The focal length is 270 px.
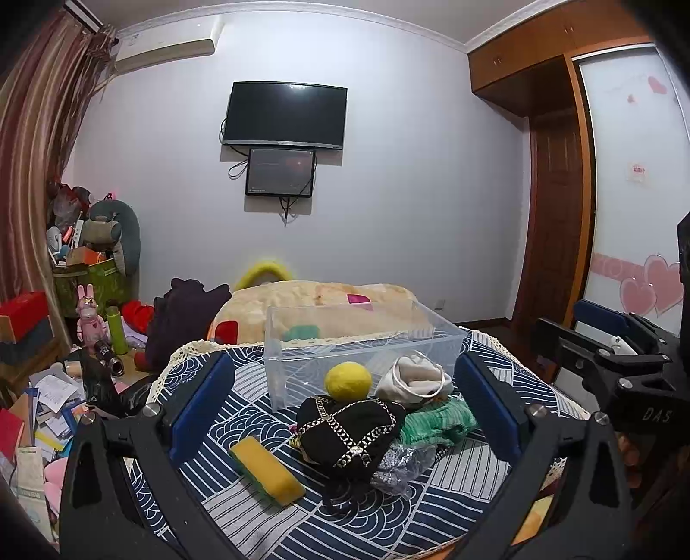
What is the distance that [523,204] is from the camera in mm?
1969

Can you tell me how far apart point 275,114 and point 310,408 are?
5.213ft

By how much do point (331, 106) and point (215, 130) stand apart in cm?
73.2

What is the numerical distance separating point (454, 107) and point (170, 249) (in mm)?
2271

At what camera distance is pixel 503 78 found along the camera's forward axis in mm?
1238

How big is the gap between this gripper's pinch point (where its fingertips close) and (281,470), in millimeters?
127

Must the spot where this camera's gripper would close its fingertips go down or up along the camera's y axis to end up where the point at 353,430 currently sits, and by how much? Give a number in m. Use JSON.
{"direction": "down", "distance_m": 0.085}

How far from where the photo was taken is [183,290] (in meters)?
0.777

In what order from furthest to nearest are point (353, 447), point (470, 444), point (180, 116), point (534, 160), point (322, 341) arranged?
point (534, 160) > point (180, 116) > point (322, 341) > point (470, 444) > point (353, 447)

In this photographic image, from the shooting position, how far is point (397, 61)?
143.0 cm

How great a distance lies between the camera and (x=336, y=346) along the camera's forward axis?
1.440 feet

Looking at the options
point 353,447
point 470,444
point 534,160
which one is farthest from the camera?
point 534,160

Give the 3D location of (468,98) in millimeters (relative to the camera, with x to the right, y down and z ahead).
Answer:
(997, -1460, 1620)

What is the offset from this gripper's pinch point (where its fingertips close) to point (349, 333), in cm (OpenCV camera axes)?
(0.8, 6.1, 32.6)

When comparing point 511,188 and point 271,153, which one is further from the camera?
point 511,188

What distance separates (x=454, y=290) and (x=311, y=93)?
1758 mm

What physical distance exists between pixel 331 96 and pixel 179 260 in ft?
4.602

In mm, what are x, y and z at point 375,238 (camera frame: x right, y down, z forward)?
(198, -261, 1727)

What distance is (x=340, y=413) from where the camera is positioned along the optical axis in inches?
8.15

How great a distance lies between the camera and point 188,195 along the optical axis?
4.484ft

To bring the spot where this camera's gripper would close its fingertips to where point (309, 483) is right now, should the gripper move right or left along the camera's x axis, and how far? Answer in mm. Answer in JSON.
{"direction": "left", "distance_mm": 32}

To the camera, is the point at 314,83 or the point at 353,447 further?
the point at 314,83

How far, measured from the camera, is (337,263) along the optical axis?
1710 millimetres

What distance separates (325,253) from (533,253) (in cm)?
179.7

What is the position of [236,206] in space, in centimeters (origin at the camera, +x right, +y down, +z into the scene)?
(-65.8, -43.4, 146.5)

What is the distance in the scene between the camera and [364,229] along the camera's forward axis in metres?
1.694

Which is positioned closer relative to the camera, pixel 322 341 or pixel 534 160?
pixel 322 341
